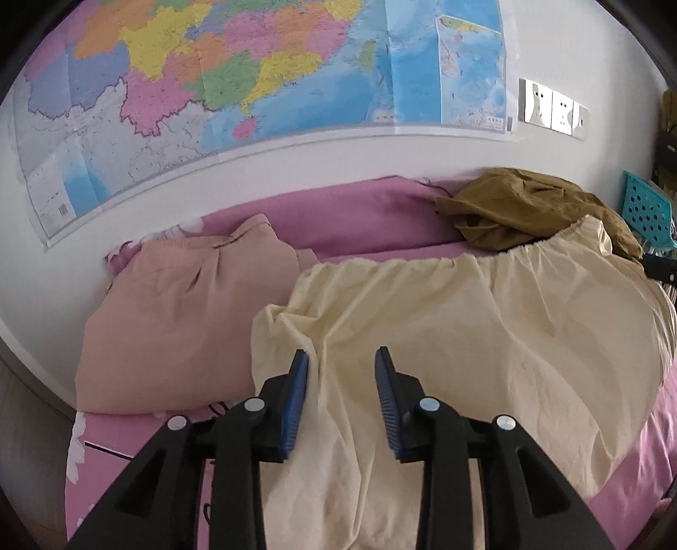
Q1. How much deeper does the spot at (381, 160) sit in the image than the spot at (418, 361)?
A1. 20.3 centimeters.

Q2. Tell me which of the spot at (491, 459) and the spot at (169, 389) sits nearer to the lens.
A2. The spot at (491, 459).

Q3. the spot at (355, 142) further than 14 centimeters from cam
A3. Yes.

Q4. What is the direct line distance between the spot at (355, 142) and the spot at (491, 459)?
A4. 36.7 centimeters.

